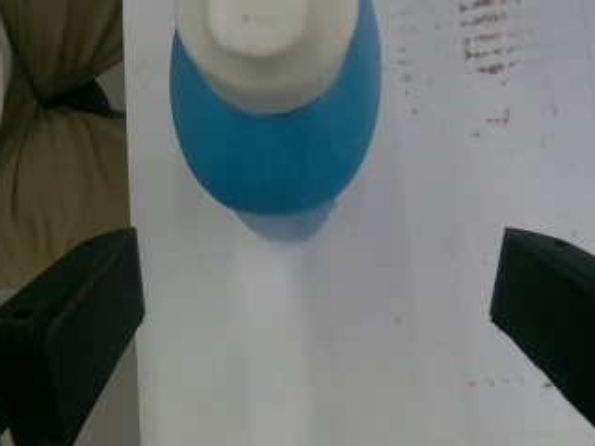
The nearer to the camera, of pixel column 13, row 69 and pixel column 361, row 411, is pixel column 361, row 411.
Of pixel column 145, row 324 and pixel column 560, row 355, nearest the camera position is pixel column 560, row 355.
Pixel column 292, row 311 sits 10.0 in from the camera.
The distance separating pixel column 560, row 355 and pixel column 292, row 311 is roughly 7.4 in.
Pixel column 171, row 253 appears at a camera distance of 10.2 in.
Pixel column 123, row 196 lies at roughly 14.4 in from the camera.
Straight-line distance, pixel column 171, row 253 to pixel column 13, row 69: 11.3 in.
